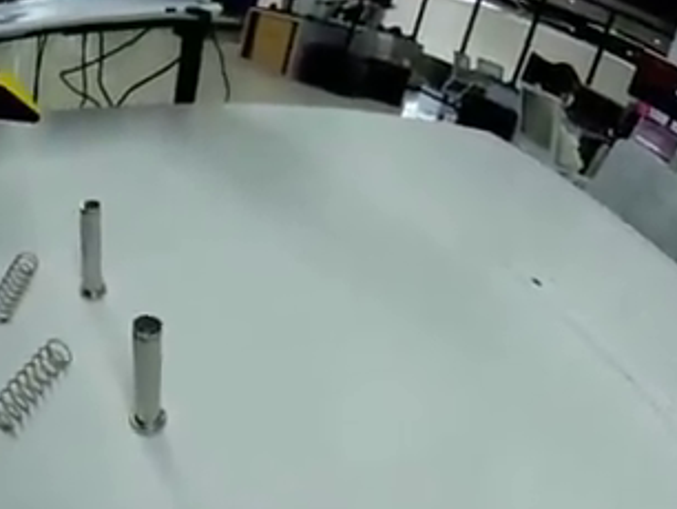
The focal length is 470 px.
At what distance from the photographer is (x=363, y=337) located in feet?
0.930

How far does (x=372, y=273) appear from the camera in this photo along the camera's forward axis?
35.3cm

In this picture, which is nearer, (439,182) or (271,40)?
(439,182)

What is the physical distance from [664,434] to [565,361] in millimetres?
111

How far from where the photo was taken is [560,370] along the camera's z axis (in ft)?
1.047

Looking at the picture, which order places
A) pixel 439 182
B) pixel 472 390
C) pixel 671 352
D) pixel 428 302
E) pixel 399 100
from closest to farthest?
pixel 472 390
pixel 428 302
pixel 671 352
pixel 439 182
pixel 399 100

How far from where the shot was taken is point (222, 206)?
0.382 metres

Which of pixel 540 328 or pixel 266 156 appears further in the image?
pixel 266 156

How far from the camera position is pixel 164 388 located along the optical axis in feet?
0.678

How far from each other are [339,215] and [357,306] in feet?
0.442

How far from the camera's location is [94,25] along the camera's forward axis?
0.399 meters

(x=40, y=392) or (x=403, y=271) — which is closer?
(x=40, y=392)

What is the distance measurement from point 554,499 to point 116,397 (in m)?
0.235

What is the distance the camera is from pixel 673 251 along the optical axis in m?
0.842

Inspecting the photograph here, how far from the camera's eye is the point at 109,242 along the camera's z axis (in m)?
0.298

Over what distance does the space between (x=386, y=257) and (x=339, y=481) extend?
0.215m

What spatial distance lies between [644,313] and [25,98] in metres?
0.641

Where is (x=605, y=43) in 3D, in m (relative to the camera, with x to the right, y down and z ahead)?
(3.283, -2.742, 4.684)

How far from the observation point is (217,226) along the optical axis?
0.351m

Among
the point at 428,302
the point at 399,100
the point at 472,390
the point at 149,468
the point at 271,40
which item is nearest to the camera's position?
the point at 149,468

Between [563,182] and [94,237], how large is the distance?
3.118 ft

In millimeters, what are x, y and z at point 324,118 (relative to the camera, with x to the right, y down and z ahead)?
(-18, -217, 726)

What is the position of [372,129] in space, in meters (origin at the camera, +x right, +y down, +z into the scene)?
(0.058, -0.204, 0.745)
